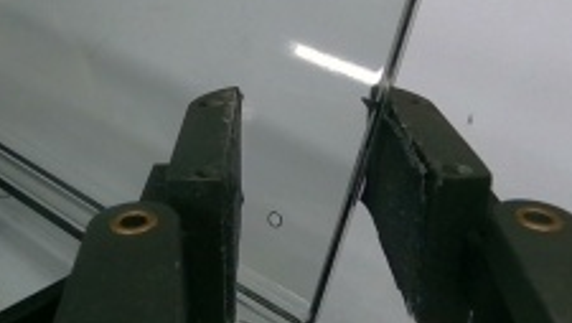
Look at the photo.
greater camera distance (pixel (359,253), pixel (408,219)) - pixel (359,253)
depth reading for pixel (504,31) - 19.9 cm
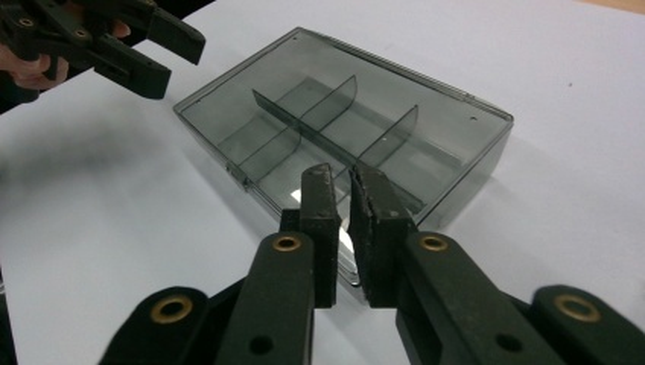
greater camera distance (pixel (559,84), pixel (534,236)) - pixel (559,84)
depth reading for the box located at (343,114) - 26.7 cm
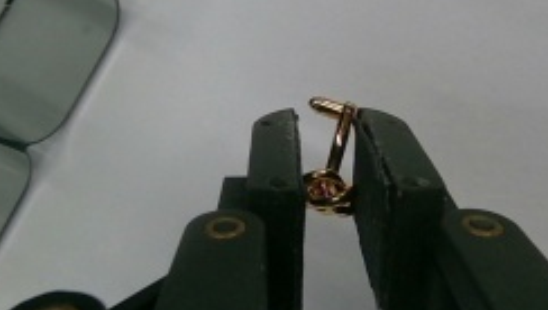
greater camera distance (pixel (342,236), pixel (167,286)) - pixel (342,236)
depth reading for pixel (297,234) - 7.7 cm
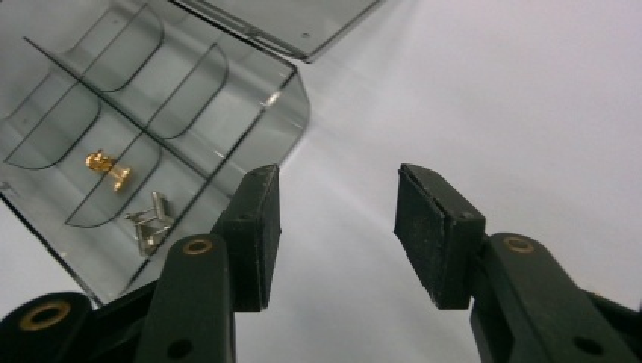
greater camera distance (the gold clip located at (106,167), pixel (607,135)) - the gold clip located at (106,167)
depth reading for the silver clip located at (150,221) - 17.8 cm
